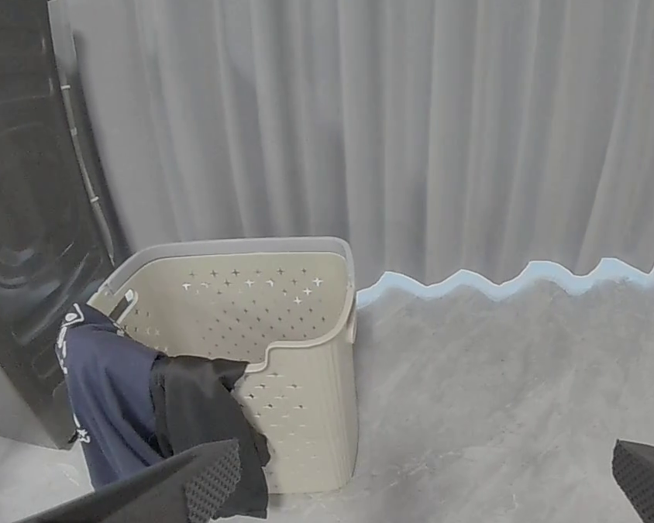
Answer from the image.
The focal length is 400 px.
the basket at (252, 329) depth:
29.8 in
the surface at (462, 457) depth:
25.4 in
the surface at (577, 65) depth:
28.4 in
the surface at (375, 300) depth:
42.6 in
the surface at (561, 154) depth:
33.1 in
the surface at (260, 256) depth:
26.5 in
